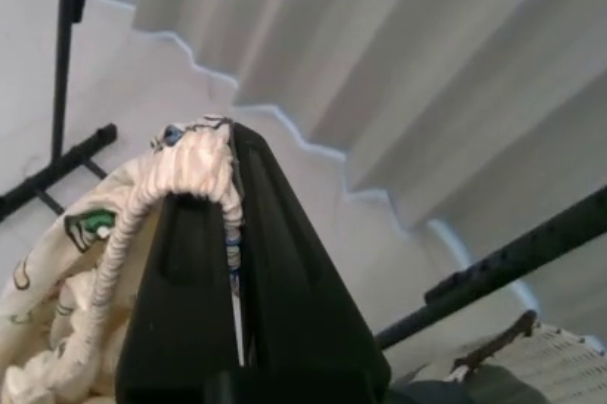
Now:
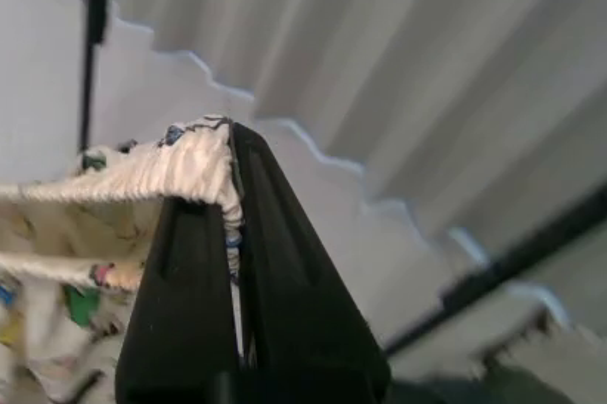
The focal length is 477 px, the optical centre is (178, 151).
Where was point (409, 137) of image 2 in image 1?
[394, 127]
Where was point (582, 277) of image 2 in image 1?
[557, 271]
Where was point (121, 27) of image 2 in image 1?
[102, 3]
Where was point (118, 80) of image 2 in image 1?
[97, 59]
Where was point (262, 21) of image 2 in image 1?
[248, 2]
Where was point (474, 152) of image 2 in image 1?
[459, 144]
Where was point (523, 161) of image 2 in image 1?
[507, 155]
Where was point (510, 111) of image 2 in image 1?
[497, 104]
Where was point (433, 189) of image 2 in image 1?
[415, 180]
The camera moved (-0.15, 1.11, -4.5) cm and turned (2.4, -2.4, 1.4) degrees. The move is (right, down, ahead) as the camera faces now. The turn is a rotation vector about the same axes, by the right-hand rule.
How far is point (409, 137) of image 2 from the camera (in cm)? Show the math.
Match in image 1: (394, 127)
Lens distortion: small
With the camera's turn undone = (394, 127) rotated by (-2.4, 2.4, -1.4) degrees = (418, 141)
Parallax in x = 418 − 409 = 9 px, too small to triangulate
Depth ≈ 120.2 cm
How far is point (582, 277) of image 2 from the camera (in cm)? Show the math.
Match in image 1: (557, 271)
Lens distortion: too large to triangulate
Depth ≈ 114.1 cm
